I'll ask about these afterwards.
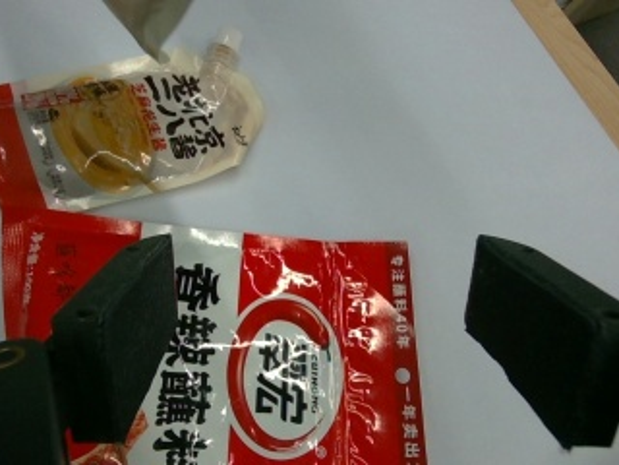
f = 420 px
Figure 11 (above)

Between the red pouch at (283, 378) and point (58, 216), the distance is 6 inches.
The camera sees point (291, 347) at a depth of 9 inches.
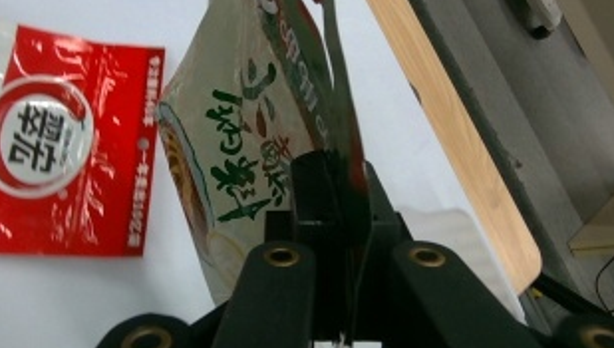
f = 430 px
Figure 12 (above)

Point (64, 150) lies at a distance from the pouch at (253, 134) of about 8 inches.
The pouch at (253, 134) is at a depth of 6 inches.
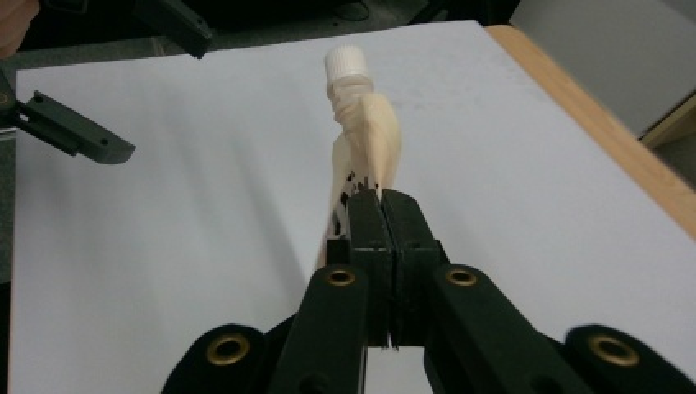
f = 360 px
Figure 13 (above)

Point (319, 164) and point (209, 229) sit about 4 inches from each other.
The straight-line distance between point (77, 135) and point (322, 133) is 8 inches.
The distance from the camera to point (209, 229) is 10 inches.
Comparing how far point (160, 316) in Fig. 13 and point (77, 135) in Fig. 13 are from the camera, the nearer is point (77, 135) in Fig. 13.
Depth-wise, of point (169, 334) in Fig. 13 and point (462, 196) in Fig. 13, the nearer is point (169, 334) in Fig. 13.
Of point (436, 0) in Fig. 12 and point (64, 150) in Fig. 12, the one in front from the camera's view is point (64, 150) in Fig. 12.
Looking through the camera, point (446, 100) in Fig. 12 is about 20 inches away.
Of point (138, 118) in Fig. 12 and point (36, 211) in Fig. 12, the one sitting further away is point (138, 118) in Fig. 12.
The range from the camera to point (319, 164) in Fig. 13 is 12 inches.
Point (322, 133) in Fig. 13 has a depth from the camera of 13 inches.
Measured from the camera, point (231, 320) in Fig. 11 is 9 inches away.
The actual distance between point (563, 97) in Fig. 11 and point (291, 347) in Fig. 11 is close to 13 inches.
